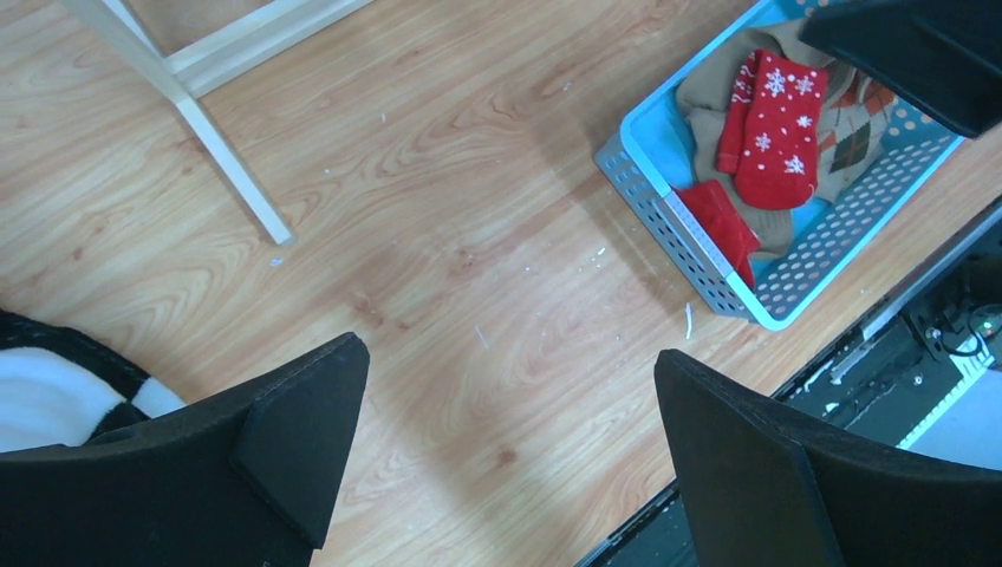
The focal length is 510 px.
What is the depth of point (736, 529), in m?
0.095
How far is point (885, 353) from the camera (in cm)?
52.5
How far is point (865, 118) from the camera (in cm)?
47.3
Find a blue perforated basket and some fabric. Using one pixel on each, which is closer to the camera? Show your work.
Blue perforated basket: pixel (645, 158), depth ≈ 38.1 cm
Fabric: pixel (778, 168), depth ≈ 45.0 cm
Comparison: 38.1 < 45.0
Closer: blue perforated basket
